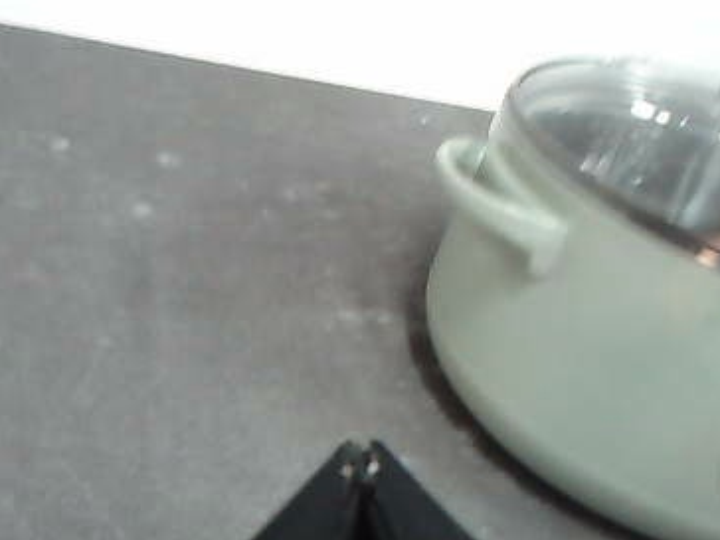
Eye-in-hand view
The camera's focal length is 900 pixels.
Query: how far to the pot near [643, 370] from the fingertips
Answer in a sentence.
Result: Distance is 8.9 inches.
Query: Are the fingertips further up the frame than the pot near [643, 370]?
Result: No.
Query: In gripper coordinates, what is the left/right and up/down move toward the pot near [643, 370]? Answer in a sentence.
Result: Move 4.1 inches right and 2.9 inches down.
